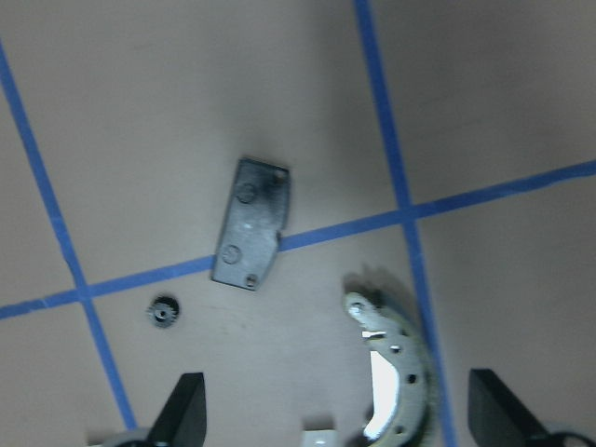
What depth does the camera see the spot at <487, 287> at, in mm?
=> Maybe 310 mm.
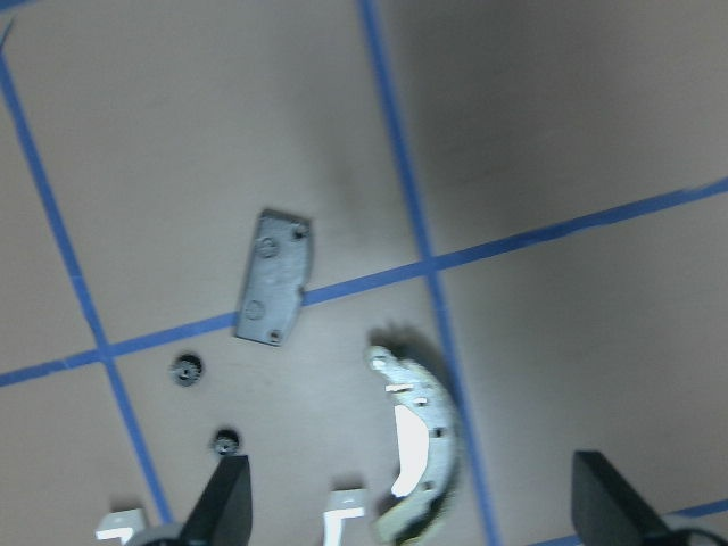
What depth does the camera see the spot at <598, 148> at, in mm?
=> Maybe 376 mm.
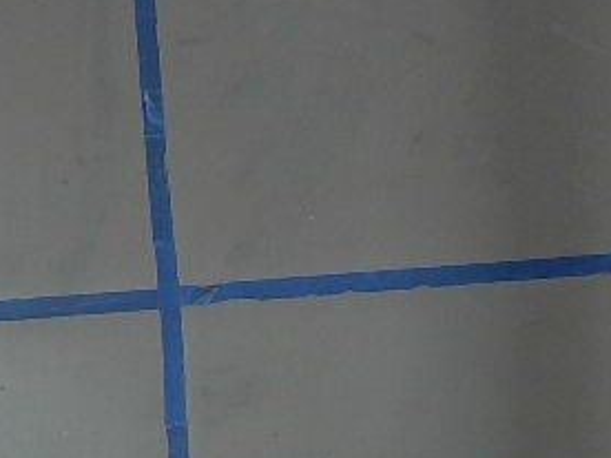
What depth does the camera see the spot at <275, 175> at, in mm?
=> Maybe 498 mm.
